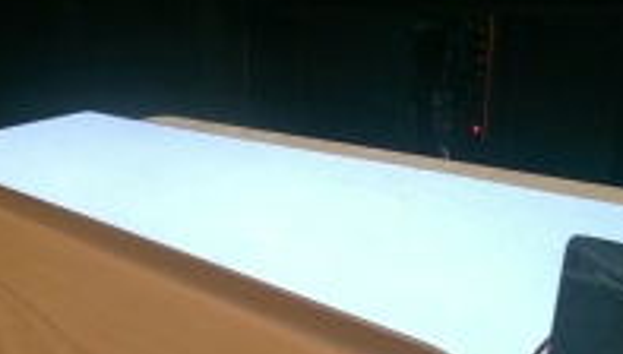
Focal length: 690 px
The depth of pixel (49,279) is 12.2 inches.
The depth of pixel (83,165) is 20.3 inches.
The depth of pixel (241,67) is 65.0 inches.
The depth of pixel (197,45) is 62.2 inches.
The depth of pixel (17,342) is 9.9 inches.
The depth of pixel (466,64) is 84.7 inches.
